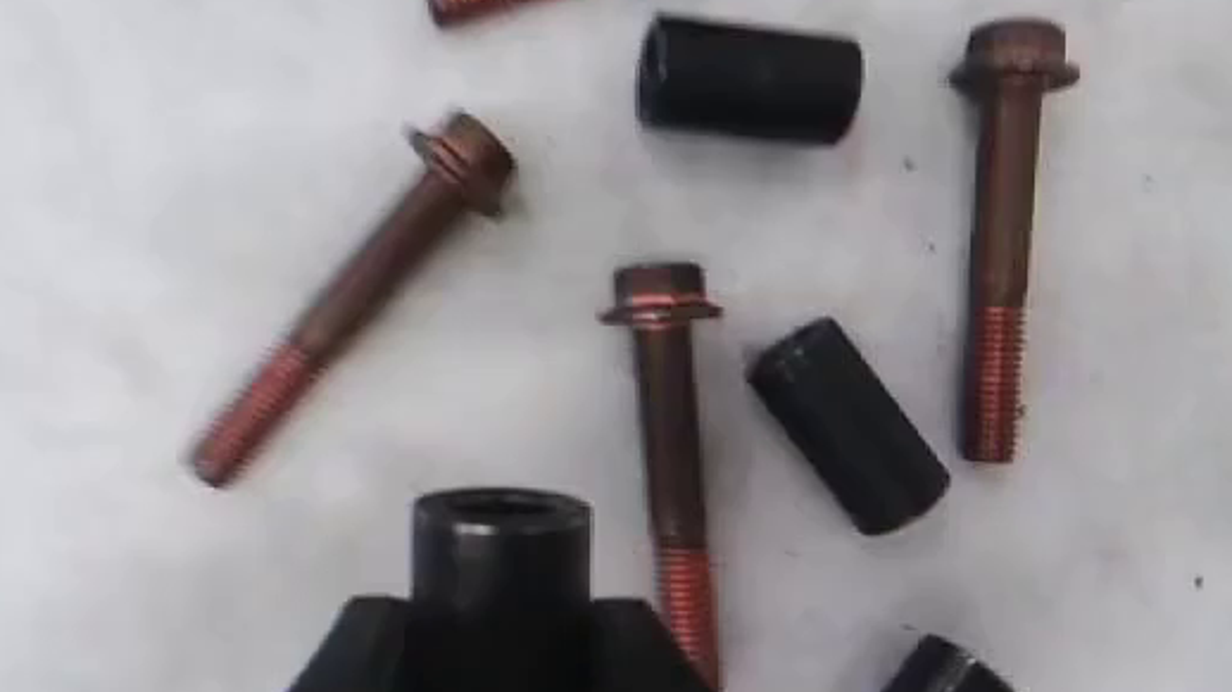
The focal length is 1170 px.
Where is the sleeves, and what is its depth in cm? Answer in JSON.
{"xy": [750, 79], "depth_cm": 18.8}
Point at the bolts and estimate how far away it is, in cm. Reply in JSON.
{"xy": [667, 433], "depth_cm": 19.4}
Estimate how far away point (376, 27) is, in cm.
19.7
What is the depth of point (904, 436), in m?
0.193
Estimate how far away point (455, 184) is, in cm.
18.6
